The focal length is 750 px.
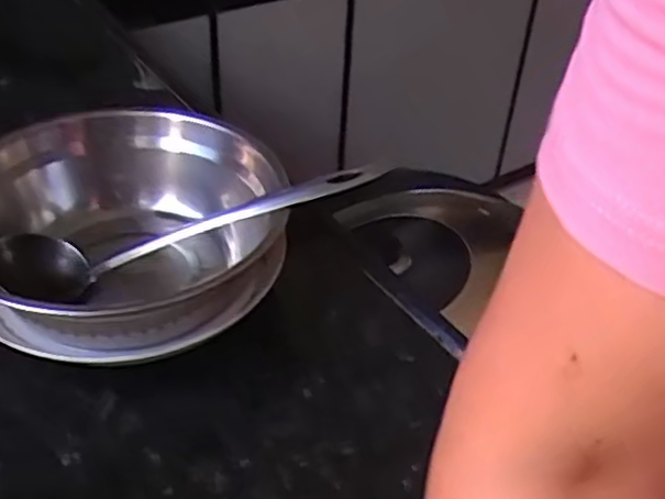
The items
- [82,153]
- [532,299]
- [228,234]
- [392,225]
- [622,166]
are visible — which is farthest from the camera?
[392,225]

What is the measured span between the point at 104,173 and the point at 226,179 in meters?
0.088

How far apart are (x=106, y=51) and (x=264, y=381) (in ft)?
2.191

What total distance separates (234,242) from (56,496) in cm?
17.7

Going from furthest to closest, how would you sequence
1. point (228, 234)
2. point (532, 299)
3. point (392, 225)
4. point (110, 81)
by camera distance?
point (110, 81)
point (392, 225)
point (228, 234)
point (532, 299)

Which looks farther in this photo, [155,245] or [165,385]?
[155,245]

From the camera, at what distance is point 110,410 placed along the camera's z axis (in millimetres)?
420

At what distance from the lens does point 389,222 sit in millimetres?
903

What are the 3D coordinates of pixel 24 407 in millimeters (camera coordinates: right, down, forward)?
(-174, 89, 426)

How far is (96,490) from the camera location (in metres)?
0.386

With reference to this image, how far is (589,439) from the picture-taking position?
22.7 centimetres

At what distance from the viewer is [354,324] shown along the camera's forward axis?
47.9 cm

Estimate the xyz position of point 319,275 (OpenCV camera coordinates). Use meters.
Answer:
(-0.009, 0.017, 0.496)

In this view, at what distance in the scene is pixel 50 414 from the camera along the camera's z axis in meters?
0.420

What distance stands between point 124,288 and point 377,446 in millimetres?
192

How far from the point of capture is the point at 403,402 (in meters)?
0.443

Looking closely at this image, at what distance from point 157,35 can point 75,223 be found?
0.734 m

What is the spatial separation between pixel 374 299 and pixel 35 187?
0.744ft

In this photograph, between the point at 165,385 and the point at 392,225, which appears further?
the point at 392,225

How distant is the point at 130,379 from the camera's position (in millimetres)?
427

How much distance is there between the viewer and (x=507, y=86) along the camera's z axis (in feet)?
5.847

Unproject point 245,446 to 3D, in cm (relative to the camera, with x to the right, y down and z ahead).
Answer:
(-4.7, 10.7, 40.9)

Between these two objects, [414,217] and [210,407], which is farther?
[414,217]
